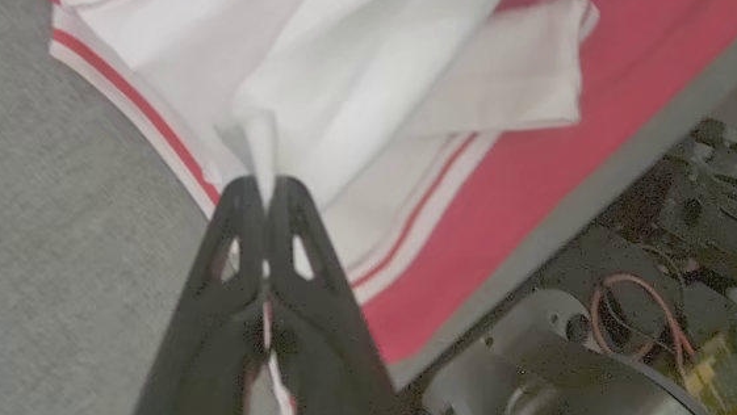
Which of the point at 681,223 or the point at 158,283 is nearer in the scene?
the point at 158,283

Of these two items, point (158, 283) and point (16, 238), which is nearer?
point (16, 238)

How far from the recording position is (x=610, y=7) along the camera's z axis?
0.875 ft

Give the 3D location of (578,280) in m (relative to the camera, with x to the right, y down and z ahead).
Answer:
(0.177, 0.060, 0.592)

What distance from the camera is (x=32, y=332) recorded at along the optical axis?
0.626 feet

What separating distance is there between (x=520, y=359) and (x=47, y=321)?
390mm

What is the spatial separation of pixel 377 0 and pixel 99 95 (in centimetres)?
10.9

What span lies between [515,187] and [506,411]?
27.8cm

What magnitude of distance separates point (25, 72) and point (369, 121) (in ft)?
0.38

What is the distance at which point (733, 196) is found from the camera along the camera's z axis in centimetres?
61.7

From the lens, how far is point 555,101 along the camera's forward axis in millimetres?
233

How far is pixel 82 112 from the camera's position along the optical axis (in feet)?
0.60

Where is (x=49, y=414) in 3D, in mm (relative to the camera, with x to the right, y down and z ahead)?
(-103, 67, 200)

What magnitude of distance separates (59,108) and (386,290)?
131mm

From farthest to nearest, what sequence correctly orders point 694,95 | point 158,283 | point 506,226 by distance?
point 694,95 → point 506,226 → point 158,283

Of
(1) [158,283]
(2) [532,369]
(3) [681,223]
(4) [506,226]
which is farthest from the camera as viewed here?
(3) [681,223]

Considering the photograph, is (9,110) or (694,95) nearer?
(9,110)

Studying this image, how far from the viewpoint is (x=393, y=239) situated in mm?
236

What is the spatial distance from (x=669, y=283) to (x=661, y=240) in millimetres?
47

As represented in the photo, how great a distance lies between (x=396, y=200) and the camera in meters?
0.23

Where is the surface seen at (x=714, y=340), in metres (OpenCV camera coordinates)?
(0.314, 0.120, 0.656)

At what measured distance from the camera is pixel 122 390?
0.690 feet

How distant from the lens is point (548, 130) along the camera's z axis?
27.0 centimetres
